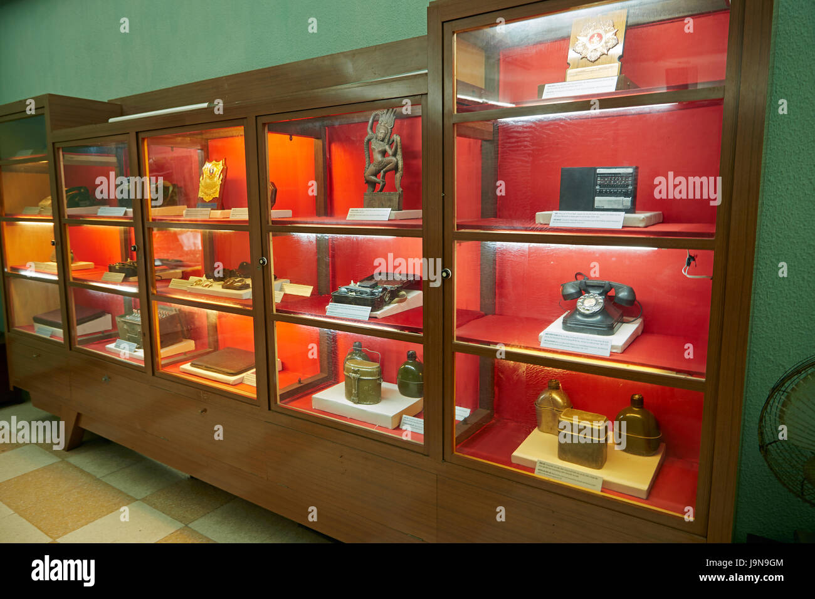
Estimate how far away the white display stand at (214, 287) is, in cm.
293.4
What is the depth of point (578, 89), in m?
1.75
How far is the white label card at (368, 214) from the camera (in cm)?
227.0
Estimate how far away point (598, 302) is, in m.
1.91
